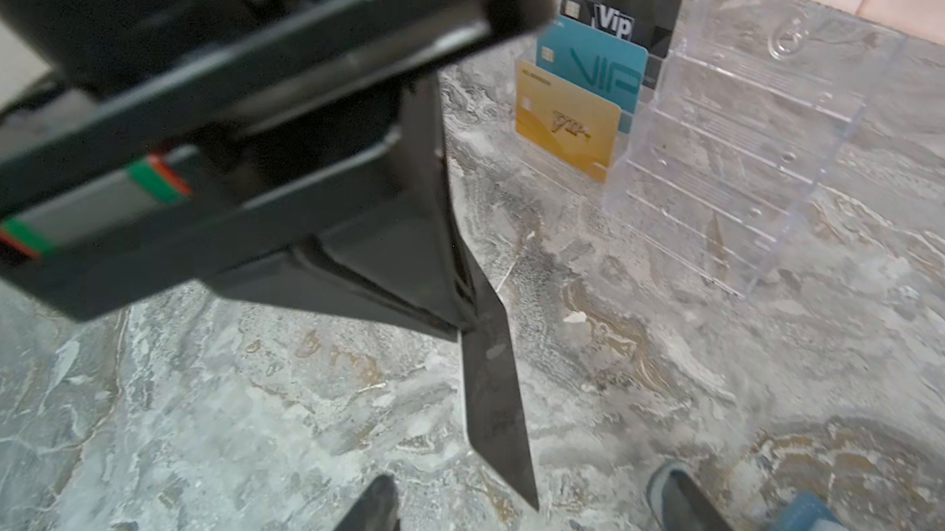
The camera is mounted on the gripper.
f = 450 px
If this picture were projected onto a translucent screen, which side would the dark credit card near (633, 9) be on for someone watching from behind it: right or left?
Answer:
left
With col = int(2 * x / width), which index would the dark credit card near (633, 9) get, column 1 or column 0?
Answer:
column 1
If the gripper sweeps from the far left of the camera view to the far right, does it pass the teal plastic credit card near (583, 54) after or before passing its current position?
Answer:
after
